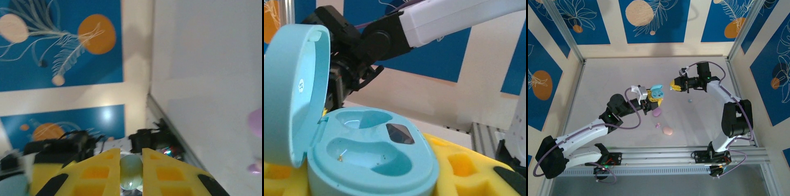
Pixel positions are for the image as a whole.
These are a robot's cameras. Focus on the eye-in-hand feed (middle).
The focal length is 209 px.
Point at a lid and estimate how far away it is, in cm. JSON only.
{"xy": [292, 95], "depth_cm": 6.2}
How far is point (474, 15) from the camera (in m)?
0.26
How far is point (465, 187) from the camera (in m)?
0.06
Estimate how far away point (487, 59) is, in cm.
61.1
